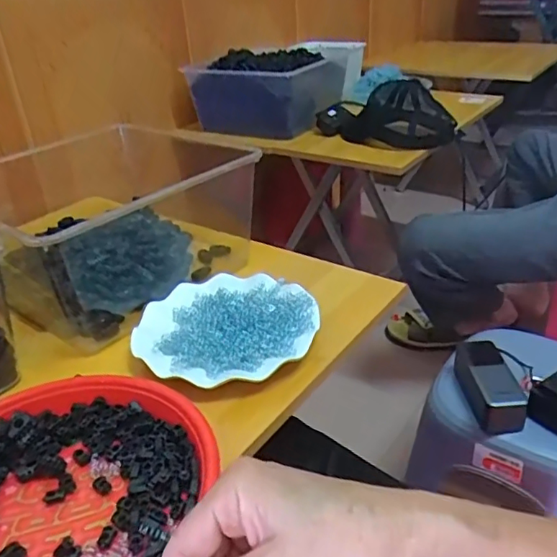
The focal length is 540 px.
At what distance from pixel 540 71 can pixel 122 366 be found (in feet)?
7.22

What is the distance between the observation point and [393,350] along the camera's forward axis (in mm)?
1376

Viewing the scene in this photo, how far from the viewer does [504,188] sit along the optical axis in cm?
148.6

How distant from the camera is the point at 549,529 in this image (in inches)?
10.90

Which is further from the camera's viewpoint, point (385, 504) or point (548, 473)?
point (548, 473)

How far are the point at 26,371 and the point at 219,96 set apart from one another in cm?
83.9

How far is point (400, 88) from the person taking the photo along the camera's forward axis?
3.604ft

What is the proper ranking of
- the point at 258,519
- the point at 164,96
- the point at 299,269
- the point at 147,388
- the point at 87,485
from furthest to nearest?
1. the point at 164,96
2. the point at 299,269
3. the point at 147,388
4. the point at 87,485
5. the point at 258,519

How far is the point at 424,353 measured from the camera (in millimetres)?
1362

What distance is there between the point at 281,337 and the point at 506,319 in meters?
1.01

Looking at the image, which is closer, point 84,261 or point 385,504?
point 385,504

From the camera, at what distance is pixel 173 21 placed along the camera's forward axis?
1234mm

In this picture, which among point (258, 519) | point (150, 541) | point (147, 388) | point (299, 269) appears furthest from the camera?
point (299, 269)

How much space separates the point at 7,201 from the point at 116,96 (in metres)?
0.52

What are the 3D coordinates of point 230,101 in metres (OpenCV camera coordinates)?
(-0.107, -0.394, 1.213)

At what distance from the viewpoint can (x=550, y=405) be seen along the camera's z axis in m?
0.70

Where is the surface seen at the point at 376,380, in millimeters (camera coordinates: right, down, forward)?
(244, 253, 1353)

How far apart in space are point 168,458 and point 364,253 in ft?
3.89

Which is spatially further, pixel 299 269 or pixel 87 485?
pixel 299 269

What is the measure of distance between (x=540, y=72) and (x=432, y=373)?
1.49 metres

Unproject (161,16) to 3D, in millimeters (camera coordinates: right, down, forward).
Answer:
(-265, -595, 1234)

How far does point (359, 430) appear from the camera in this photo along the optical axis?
1.12m

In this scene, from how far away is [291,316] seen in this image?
22.04 inches
